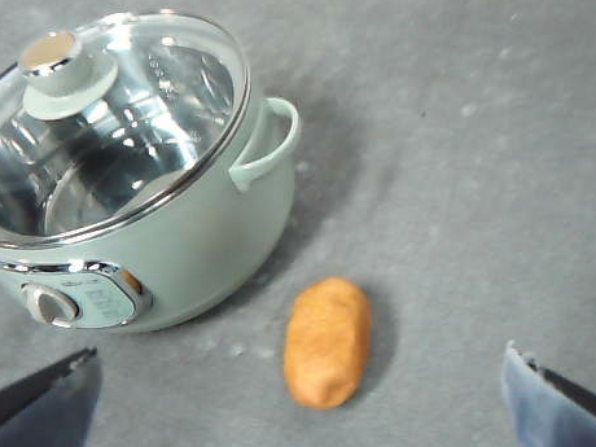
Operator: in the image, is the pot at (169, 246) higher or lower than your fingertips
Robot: Higher
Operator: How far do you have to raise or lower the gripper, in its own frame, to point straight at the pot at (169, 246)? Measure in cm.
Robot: Down: 6.4 cm
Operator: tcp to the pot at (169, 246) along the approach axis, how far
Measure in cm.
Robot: 24.3 cm
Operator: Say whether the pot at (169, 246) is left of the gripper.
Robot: Yes
